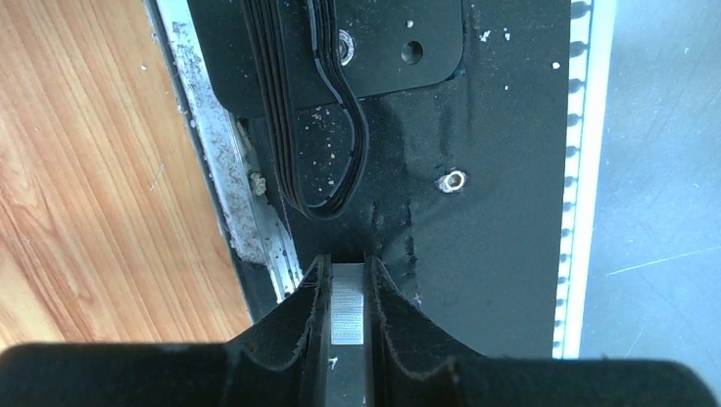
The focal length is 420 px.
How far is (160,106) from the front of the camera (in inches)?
4.88

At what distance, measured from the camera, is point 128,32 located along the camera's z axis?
0.115 metres

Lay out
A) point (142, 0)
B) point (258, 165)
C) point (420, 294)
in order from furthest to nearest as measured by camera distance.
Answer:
point (420, 294) → point (258, 165) → point (142, 0)

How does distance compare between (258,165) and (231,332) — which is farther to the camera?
(231,332)

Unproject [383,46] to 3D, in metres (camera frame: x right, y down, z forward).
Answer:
(0.006, -0.042, 0.115)

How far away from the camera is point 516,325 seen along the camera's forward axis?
0.170m

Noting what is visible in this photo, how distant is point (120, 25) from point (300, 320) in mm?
94

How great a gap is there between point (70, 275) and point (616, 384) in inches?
6.40

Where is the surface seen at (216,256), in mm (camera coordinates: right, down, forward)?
(-51, 19, 147)

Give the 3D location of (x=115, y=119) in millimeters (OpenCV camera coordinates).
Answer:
(-73, -25, 124)

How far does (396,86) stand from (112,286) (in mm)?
118

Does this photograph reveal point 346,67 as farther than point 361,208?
No

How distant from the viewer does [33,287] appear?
5.58 inches

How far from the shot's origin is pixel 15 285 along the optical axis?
0.141m

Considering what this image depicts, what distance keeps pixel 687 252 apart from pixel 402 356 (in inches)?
6.22

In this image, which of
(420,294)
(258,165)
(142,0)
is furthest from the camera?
(420,294)

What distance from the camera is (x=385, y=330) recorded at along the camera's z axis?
0.083 meters

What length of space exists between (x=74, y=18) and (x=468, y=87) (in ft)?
0.363

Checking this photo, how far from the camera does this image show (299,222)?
14.3 cm

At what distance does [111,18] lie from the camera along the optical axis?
4.46 inches

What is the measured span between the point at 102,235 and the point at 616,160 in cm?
17.6

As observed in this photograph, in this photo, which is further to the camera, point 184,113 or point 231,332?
point 231,332

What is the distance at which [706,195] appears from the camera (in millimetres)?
157
